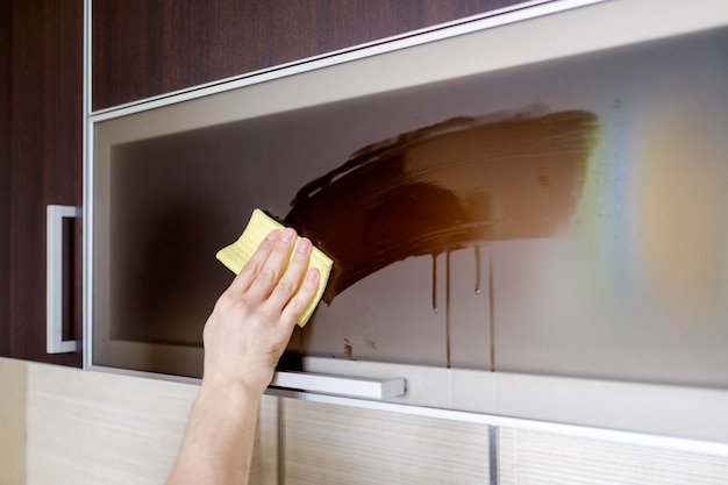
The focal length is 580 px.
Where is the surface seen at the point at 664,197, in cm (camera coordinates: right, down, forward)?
(22, -3, 43)

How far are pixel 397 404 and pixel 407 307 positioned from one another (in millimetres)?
97

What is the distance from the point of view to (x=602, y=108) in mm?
458

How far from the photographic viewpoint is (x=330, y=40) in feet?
1.97

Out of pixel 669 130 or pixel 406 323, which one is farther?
pixel 406 323

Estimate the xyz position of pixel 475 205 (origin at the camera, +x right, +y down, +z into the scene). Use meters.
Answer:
(0.10, -0.03, 0.51)

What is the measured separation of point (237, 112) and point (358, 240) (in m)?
0.23

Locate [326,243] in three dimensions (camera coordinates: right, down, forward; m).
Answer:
(-0.04, 0.00, 0.61)

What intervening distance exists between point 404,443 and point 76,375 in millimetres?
856

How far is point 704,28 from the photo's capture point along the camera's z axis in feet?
1.38

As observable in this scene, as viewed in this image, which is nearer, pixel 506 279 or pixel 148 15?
pixel 506 279

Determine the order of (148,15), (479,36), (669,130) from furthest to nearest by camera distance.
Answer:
(148,15)
(479,36)
(669,130)

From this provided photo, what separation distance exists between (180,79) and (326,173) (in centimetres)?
26

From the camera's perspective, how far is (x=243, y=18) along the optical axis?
2.20 feet

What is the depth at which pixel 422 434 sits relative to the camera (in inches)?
32.0

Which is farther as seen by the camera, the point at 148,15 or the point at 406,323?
the point at 148,15

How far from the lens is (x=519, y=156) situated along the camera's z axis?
491 millimetres

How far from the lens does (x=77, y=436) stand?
1312 mm

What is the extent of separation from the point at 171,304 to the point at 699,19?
24.7 inches

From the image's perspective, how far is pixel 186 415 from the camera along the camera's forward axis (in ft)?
3.59

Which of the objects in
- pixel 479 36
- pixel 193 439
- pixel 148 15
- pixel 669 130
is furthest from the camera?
pixel 148 15

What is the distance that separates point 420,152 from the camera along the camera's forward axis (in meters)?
0.54

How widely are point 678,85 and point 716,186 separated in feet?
0.26
